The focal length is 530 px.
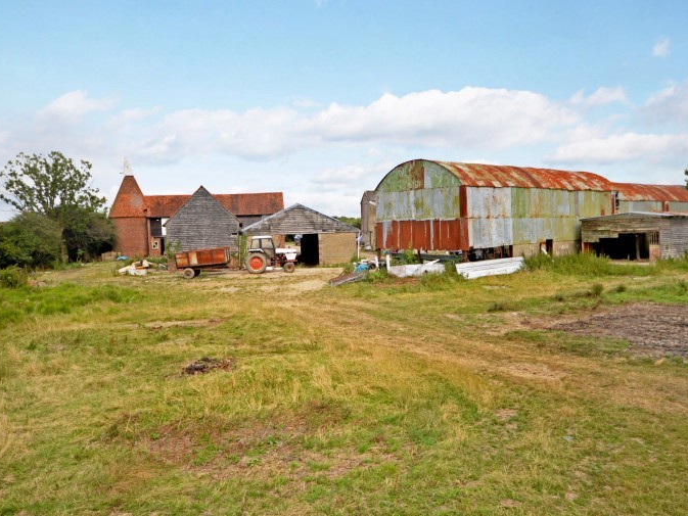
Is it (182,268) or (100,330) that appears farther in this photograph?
(182,268)

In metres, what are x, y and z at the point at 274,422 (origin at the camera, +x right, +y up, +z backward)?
(-0.94, -2.24, -7.21)

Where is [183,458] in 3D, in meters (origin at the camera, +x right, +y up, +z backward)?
(-1.88, -2.36, -6.26)

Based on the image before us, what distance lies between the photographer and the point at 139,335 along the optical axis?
42.3 ft

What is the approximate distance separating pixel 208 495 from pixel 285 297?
47.8ft

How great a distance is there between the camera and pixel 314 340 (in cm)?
1173

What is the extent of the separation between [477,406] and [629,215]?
25.1 metres

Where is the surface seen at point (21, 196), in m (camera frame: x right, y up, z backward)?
(-29.79, 5.68, -49.71)

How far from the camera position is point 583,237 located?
3006cm

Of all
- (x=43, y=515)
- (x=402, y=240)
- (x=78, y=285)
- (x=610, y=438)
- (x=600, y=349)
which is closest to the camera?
(x=43, y=515)

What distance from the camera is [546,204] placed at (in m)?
28.4

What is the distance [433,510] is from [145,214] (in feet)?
172

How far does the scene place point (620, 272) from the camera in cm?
2310

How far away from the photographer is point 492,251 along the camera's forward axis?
25.8 m

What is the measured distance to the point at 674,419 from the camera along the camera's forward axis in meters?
6.69

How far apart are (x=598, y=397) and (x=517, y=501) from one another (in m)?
3.37

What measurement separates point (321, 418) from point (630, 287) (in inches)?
610

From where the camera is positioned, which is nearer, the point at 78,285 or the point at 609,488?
the point at 609,488

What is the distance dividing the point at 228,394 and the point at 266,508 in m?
3.29

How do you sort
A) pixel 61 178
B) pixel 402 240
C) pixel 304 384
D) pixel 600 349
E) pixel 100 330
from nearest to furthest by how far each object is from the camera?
pixel 304 384
pixel 600 349
pixel 100 330
pixel 402 240
pixel 61 178

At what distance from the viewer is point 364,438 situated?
21.4 ft

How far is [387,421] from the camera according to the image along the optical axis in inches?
279

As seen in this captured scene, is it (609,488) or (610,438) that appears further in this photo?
(610,438)
